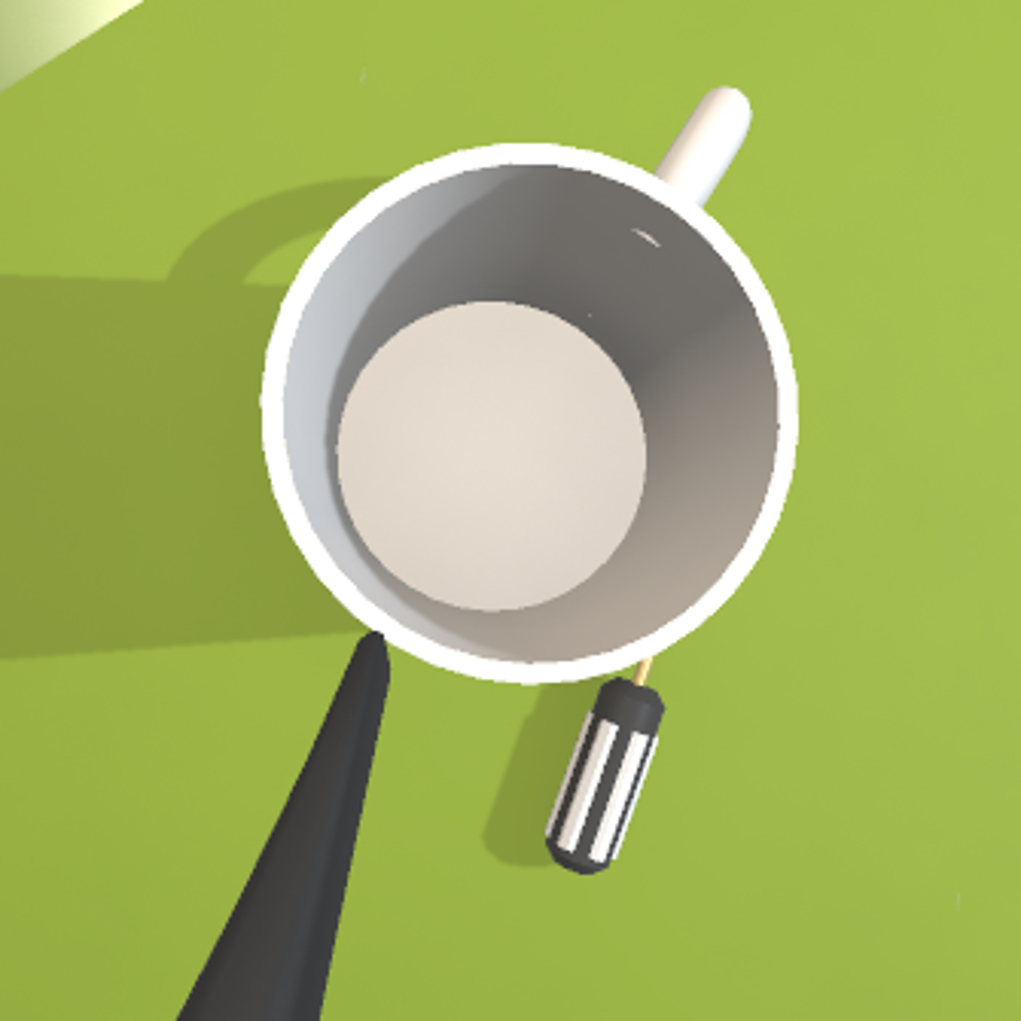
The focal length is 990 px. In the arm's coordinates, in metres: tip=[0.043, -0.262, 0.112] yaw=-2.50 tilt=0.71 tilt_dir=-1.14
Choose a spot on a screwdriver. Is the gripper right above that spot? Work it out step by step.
Screwdriver: pixel (604, 775)
Spot straight below the gripper: (537, 576)
Error right in the picture ~ 0.014 m
Error up in the picture ~ -0.047 m
Picture right, in the arm's axes = (cos(yaw), sin(yaw)) = (cos(-2.50), sin(-2.50)) = (-0.801, -0.598)
Picture up, in the arm's axes = (-sin(yaw), cos(yaw)) = (0.598, -0.801)
Move = error right * picture right + error up * picture up = 0.014 * (-0.801, -0.598) + (-0.047) * (0.598, -0.801) = (-0.039, 0.029) m
Goal = tip + move = (0.043, -0.262) + (-0.039, 0.029) = (0.004, -0.233) m
Length of the move = sqrt((-0.039)**2 + 0.029**2) = 0.049 m
Lined up (within 0.02 m)? 0.049 >= 0.02, so no
